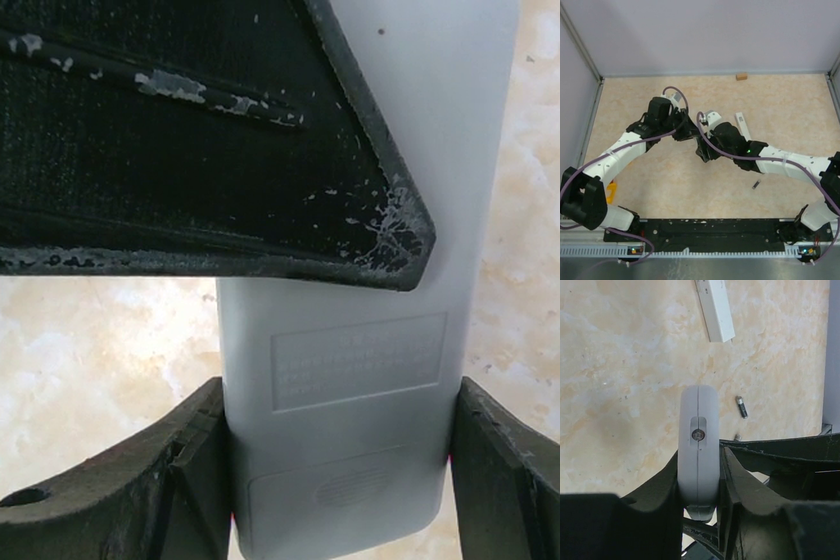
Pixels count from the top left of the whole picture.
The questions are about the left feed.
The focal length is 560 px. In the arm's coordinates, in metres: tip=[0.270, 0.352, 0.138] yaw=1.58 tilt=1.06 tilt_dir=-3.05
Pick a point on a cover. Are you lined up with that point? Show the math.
Cover: pixel (353, 494)
Where the gripper would land, going straight down: (343, 388)
Error right in the picture ≈ 0.006 m
Error up in the picture ≈ -0.025 m
Picture right, in the arm's axes = (cos(yaw), sin(yaw)) = (cos(1.58), sin(1.58)) = (-0.009, 1.000)
Picture up, in the arm's axes = (-sin(yaw), cos(yaw)) = (-1.000, -0.009)
Move = error right × picture right + error up × picture up = 0.006 × (-0.009, 1.000) + (-0.025) × (-1.000, -0.009) = (0.025, 0.006) m
New position = tip + move = (0.270, 0.352) + (0.025, 0.006) = (0.295, 0.358) m
Distance to move = √(0.025² + 0.006²) = 0.026 m
Lined up (within 0.02 m)? 0.026 ≥ 0.02, so no
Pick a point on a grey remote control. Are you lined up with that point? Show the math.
Grey remote control: pixel (341, 387)
Where the gripper would land, going straight down: (343, 388)
Error right in the picture ≈ 0.006 m
Error up in the picture ≈ -0.002 m
Picture right, in the arm's axes = (cos(yaw), sin(yaw)) = (cos(1.58), sin(1.58)) = (-0.009, 1.000)
Picture up, in the arm's axes = (-sin(yaw), cos(yaw)) = (-1.000, -0.009)
Move = error right × picture right + error up × picture up = 0.006 × (-0.009, 1.000) + (-0.002) × (-1.000, -0.009) = (0.002, 0.006) m
New position = tip + move = (0.270, 0.352) + (0.002, 0.006) = (0.272, 0.358) m
Distance to move = √(0.002² + 0.006²) = 0.006 m
Lined up (within 0.02 m)? 0.006 < 0.02, so yes
